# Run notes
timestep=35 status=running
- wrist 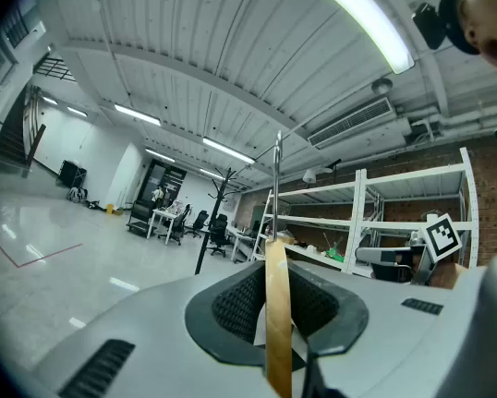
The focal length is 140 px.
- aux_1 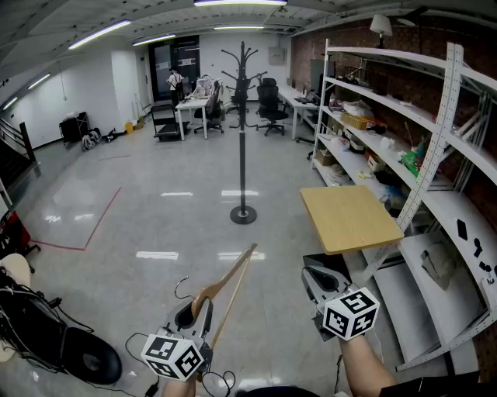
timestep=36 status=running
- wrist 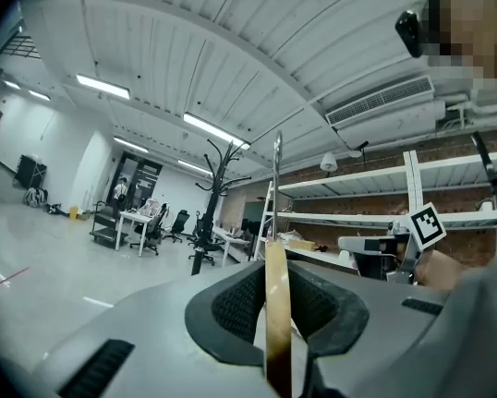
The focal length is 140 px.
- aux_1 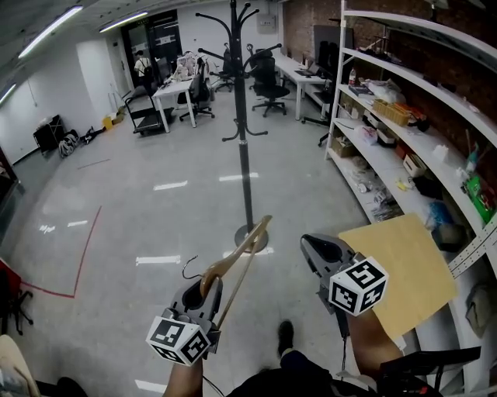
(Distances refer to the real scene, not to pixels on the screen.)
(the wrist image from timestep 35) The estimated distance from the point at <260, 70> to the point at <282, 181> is 291 cm.
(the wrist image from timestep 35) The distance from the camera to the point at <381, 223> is 90 cm.
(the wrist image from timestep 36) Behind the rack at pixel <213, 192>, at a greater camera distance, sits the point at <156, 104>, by 134 cm.
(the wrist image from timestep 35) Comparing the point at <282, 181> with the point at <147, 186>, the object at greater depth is the point at <147, 186>.
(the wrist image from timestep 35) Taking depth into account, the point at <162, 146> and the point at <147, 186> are 202 cm apart.
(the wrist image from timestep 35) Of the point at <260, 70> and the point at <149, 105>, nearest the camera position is the point at <260, 70>.
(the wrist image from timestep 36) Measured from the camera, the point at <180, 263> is 288 cm away.
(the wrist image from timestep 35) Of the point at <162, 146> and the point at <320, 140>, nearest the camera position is the point at <320, 140>.
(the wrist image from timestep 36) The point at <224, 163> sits 93 cm from the camera.
